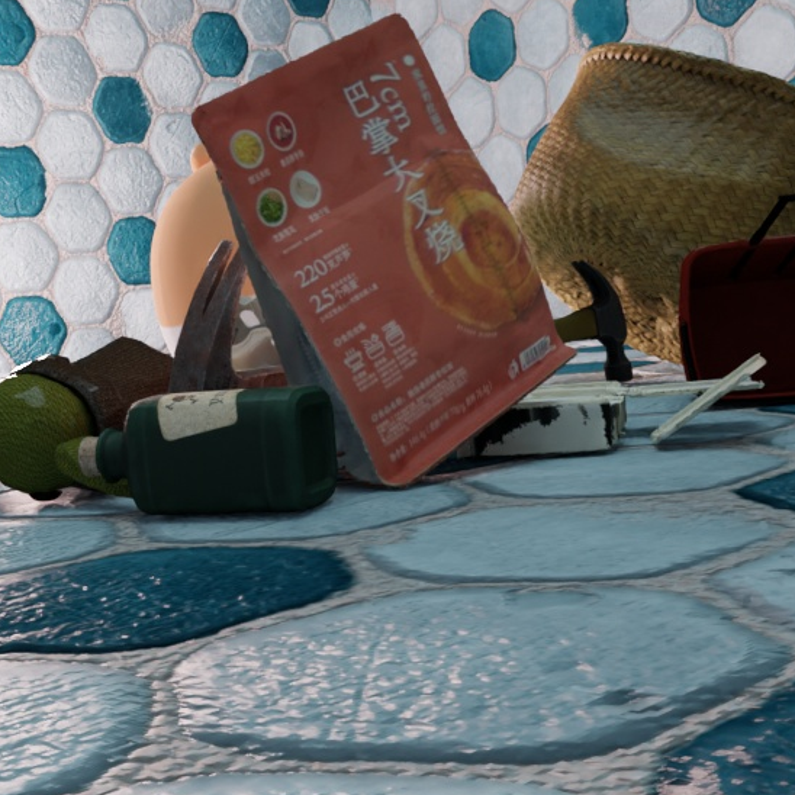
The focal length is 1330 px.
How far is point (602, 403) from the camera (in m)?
0.799
